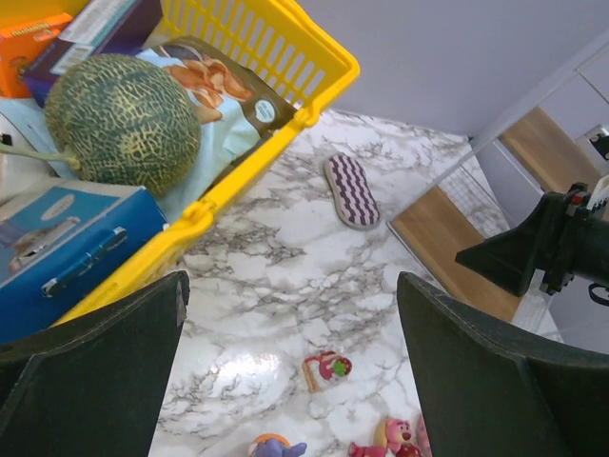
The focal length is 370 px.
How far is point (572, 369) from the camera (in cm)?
5.1
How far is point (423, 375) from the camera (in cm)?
11.6
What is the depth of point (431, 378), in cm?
10.9
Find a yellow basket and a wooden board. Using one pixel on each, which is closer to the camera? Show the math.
Yellow basket: at (269, 35), depth ≈ 46.0 cm
Wooden board: at (432, 226), depth ≈ 72.8 cm
Comparison: 46.0 < 72.8
Closer: yellow basket
